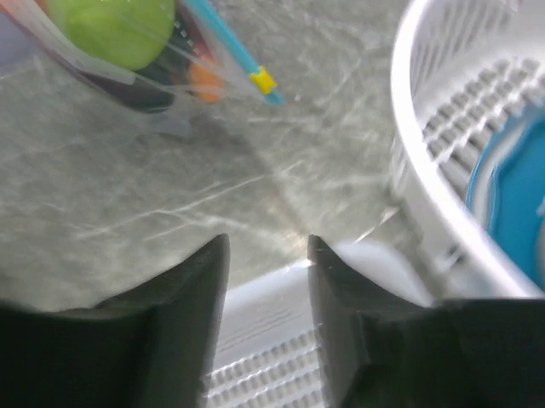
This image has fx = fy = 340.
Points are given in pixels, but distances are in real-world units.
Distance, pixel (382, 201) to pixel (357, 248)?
approx 13.2 cm
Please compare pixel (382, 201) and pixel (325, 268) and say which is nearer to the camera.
That's pixel (325, 268).
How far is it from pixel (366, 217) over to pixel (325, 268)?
Approximately 25.4 cm.
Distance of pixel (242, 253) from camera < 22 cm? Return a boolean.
False
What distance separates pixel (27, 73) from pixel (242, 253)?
I get 42.9 cm.
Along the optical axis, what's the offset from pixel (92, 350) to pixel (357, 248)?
Looks like 18.8 cm.
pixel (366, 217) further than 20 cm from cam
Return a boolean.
True
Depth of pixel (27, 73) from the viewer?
Its depth is about 48.4 cm.
